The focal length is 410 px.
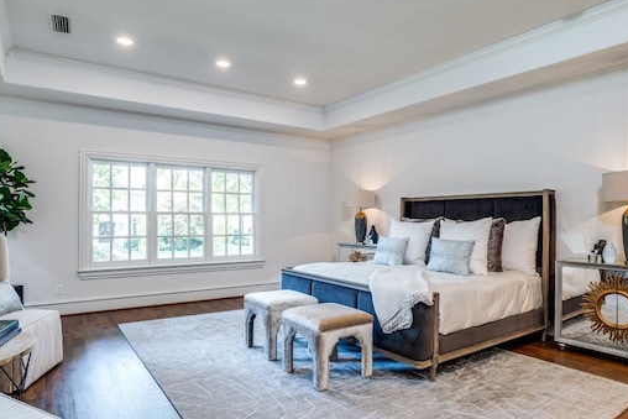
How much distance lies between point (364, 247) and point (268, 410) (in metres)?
3.68

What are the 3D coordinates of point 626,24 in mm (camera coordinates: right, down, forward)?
(2451, -1451, 3312)

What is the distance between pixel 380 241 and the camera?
4.69m

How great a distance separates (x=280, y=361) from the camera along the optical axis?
3.31 m

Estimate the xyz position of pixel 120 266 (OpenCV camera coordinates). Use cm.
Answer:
(-257, 76, 530)

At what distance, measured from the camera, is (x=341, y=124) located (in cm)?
608

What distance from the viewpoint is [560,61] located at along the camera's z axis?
145 inches

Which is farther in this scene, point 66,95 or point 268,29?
point 66,95

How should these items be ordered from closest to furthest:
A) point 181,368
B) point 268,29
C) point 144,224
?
1. point 181,368
2. point 268,29
3. point 144,224

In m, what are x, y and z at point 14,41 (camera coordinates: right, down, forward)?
(-2.90, -1.62, 3.94)

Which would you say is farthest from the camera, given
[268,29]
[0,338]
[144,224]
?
[144,224]

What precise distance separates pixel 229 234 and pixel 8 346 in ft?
13.9

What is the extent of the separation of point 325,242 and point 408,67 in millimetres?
3427

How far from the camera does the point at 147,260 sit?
218 inches

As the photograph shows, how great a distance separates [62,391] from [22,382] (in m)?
0.25

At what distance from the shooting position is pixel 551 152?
4.25m

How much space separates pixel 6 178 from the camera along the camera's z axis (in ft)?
14.4

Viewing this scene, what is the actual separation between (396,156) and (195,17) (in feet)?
11.2

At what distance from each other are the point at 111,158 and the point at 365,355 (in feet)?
13.8

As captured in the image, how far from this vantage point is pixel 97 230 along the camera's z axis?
5240mm

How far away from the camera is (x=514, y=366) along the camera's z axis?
3.23 m

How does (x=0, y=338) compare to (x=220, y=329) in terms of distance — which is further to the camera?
(x=220, y=329)
